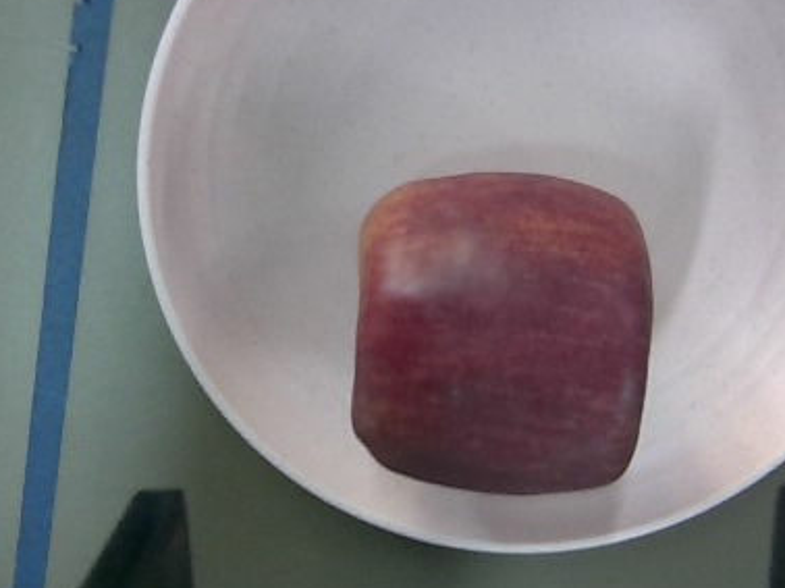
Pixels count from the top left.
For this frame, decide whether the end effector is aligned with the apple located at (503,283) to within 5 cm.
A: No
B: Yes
B: Yes
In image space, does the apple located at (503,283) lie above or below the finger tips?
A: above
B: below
A: above
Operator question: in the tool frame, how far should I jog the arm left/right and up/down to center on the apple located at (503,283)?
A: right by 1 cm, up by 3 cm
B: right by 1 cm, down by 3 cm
A: right by 1 cm, up by 3 cm
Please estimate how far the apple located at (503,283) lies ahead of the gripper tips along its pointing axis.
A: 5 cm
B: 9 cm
A: 5 cm
